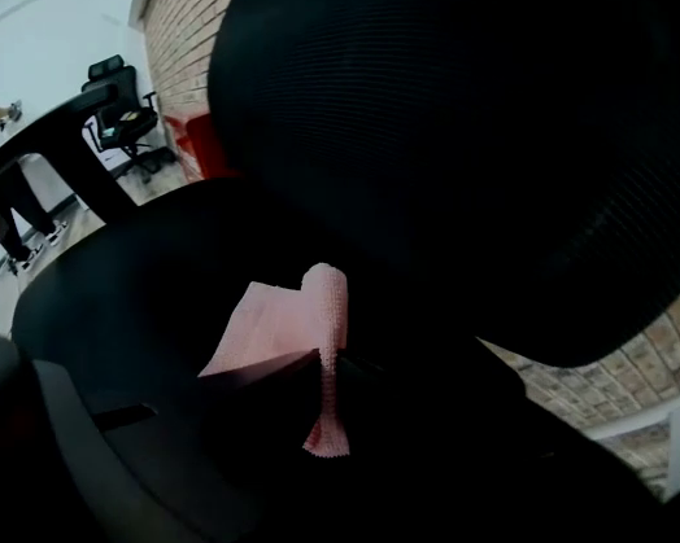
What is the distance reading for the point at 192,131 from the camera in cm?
27.2

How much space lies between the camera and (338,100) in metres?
0.10

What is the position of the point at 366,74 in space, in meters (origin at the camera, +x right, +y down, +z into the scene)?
(0.018, -0.118, 0.085)

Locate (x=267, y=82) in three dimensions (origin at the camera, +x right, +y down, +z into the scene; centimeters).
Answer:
(-6.3, -17.0, 12.4)

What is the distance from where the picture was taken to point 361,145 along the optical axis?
0.389 ft

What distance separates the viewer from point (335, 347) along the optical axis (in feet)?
0.33

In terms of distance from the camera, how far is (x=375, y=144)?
0.369ft

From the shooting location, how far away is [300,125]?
13.4 cm

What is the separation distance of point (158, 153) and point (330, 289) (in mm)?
2500

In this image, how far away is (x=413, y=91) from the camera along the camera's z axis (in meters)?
0.08

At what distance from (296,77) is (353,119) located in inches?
2.54

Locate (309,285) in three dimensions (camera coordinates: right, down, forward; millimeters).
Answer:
(-18, 9, 115)

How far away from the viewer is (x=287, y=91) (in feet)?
0.39

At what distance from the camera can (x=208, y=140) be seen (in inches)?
12.19
